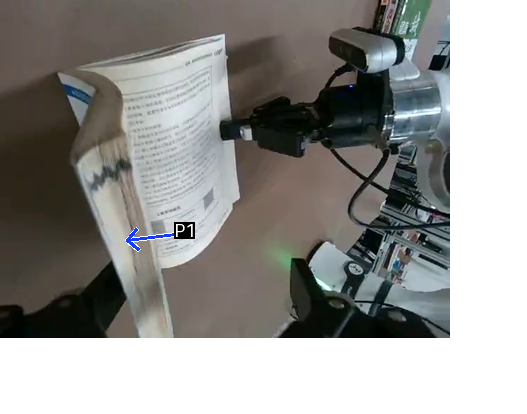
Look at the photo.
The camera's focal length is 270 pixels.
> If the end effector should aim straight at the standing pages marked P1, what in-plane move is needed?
0.029 m left, 0.030 m up
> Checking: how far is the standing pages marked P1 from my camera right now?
Roughly 0.106 m
